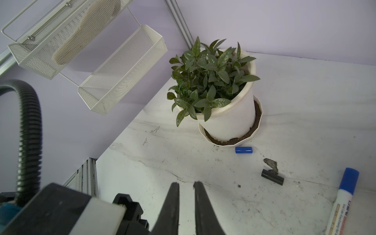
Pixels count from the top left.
Need depth of the loose blue cap at 243,150 from the camera. (in mm) Leave out the unit. -> 289
If you stretched a string from the spot at 53,164 straight to the loose blue cap at 243,150, how long would it be? (in mm) Leave out the unit. -> 751
What is the distance between the camera and the potted plant at 213,81? (in mm) Leave out the unit. -> 210
Which one is more in the foreground, the spot at 189,52 or the spot at 267,28? -> spot at 189,52
please estimate depth for the black cap at 272,177
(in mm) Leave out the unit. -> 240
Find the distance between the spot at 160,13 and the camera. (in mm) Leave out the unit. -> 560
How much distance separates the camera from the spot at 53,164? (in mm) Leave out the unit. -> 558
